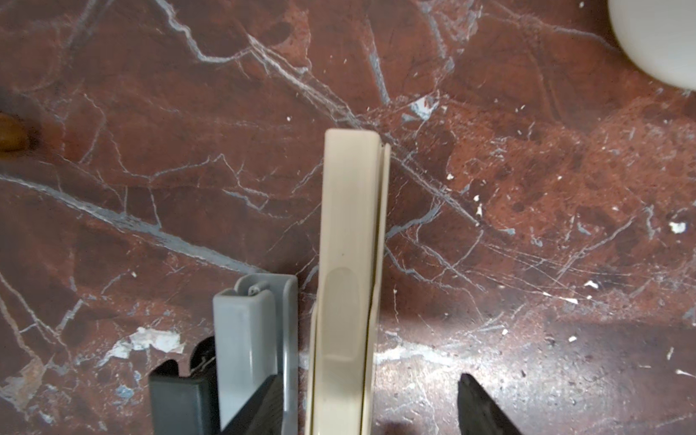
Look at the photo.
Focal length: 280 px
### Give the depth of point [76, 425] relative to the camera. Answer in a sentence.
Point [76, 425] is at a depth of 17.6 centimeters.

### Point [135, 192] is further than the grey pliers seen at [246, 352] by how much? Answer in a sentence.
The range offset of point [135, 192] beyond the grey pliers seen at [246, 352] is 4.8 centimeters.

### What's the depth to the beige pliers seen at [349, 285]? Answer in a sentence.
The range from the camera to the beige pliers seen at [349, 285] is 10.7 centimeters.

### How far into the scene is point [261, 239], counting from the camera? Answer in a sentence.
In camera coordinates, point [261, 239] has a depth of 15.0 centimeters.

